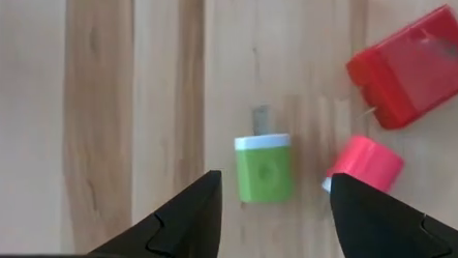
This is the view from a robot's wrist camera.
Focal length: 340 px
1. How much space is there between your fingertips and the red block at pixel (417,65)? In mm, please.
about 115 mm
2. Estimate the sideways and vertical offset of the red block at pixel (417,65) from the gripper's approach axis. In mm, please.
right 79 mm; up 30 mm
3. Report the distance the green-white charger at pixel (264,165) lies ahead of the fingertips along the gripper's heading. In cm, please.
about 5.8 cm
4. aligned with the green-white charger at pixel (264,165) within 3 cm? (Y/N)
Y
